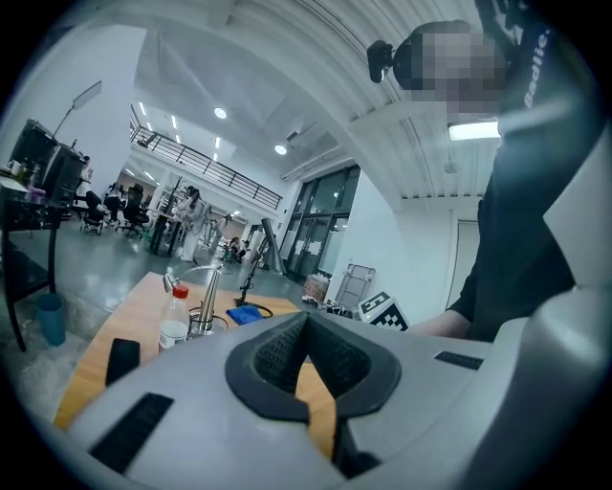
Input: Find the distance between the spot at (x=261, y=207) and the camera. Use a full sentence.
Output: The camera's distance to the spot at (x=261, y=207) comes out to 5.26 meters.
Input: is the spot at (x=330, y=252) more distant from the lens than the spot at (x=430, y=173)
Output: yep
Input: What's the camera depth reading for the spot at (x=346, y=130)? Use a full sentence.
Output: The spot at (x=346, y=130) is at a depth of 1.45 meters.
